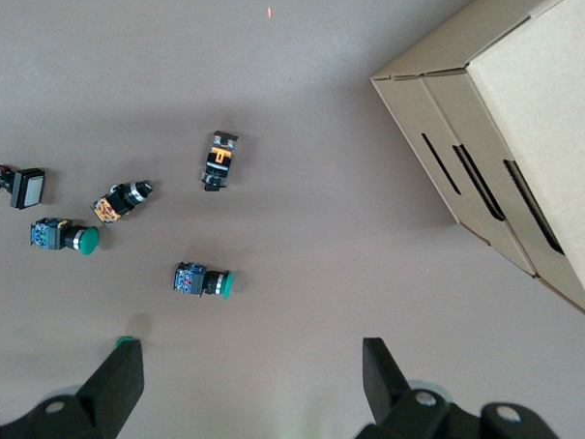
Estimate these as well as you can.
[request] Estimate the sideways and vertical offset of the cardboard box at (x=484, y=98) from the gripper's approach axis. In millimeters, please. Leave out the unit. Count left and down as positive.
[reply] (-145, -121)
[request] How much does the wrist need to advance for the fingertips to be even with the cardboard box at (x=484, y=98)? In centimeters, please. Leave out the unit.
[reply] 9
